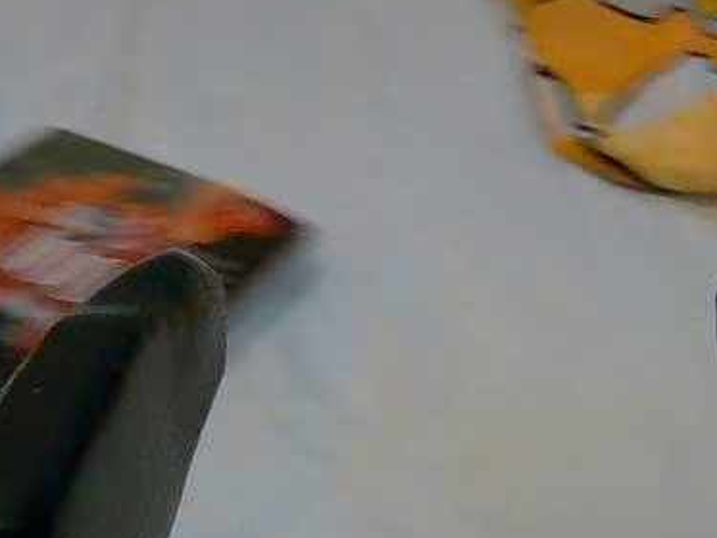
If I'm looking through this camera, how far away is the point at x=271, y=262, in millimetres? Measured from the camera, the point at x=271, y=262 is 290 millimetres away.
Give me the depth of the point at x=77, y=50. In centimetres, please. The depth of the point at x=77, y=50 is 44.4 centimetres.
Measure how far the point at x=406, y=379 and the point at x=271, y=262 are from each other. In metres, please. The distance of the point at x=406, y=379 from the point at x=271, y=262 is about 0.066 metres.
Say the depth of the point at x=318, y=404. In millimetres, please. In this image, the depth of the point at x=318, y=404 is roughly 262 millimetres.
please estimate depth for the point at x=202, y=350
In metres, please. In camera coordinates, the point at x=202, y=350 has a depth of 0.098 metres.
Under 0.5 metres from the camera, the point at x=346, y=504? yep
